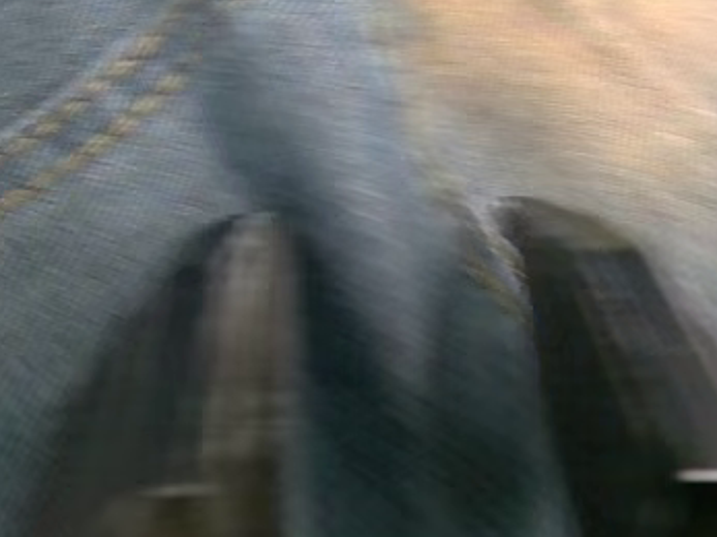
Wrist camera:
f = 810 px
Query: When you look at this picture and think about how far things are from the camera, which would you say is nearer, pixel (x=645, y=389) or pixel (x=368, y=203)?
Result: pixel (x=645, y=389)
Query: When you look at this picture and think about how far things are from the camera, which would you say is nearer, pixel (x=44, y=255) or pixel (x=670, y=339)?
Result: pixel (x=670, y=339)
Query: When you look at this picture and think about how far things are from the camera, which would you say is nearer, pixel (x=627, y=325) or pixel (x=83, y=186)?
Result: pixel (x=627, y=325)
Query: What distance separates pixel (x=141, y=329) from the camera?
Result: about 7.4 cm
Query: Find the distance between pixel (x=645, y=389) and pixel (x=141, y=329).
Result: about 4.3 cm
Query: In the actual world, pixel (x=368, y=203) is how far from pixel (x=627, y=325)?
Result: about 4.0 cm
